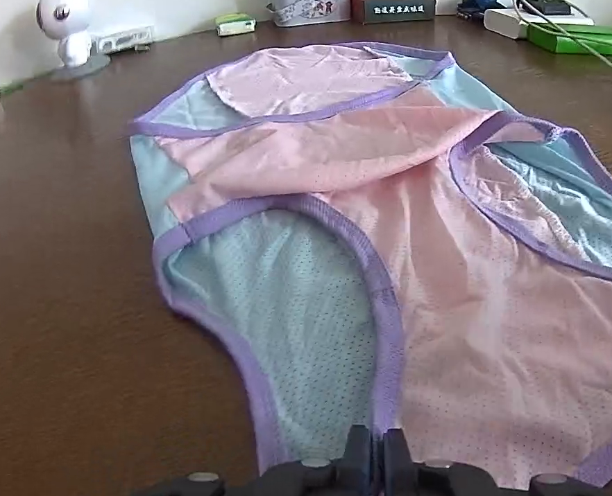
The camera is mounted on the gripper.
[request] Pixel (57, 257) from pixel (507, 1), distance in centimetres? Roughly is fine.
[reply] 64 centimetres
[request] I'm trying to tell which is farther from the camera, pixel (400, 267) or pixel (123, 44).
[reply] pixel (123, 44)
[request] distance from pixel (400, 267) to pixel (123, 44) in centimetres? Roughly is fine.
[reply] 60 centimetres
